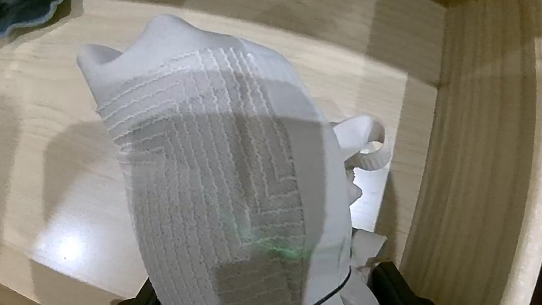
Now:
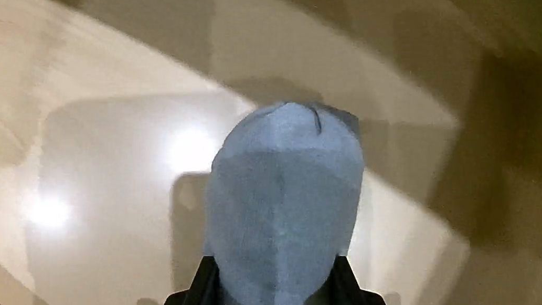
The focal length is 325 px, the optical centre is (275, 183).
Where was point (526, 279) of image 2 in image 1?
[498, 86]
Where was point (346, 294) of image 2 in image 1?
on the gripper
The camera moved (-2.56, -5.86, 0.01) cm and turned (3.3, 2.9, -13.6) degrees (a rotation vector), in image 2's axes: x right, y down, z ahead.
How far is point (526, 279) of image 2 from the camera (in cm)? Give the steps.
Same point in image 1: (498, 86)
Lens distortion: too large to triangulate
Depth by eye ~ 11.7 cm
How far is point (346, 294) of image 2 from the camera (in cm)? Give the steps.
Same point in image 1: it moves with the camera, so can't triangulate
Depth by eye ~ 9.1 cm
